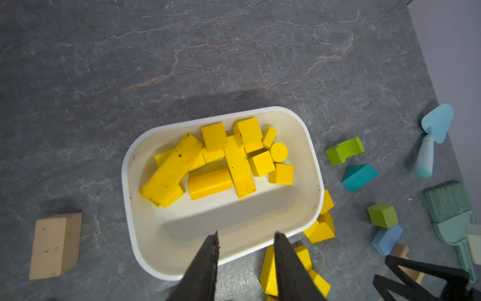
Looking down the gripper's axis, how far ahead of the tips is the yellow block located at (204, 185)? roughly 12.7 centimeters
left or right of the jaws: the yellow block located at (204, 185) left
Is the yellow cube located at (281, 176) less than 30 centimeters from where the fingers end? yes
